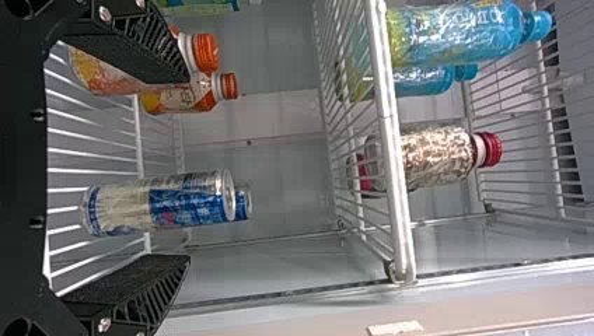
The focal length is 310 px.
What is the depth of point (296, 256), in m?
0.419
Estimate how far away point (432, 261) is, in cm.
32.5
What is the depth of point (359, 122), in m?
0.587
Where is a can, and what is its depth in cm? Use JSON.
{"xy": [188, 199], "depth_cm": 28.1}
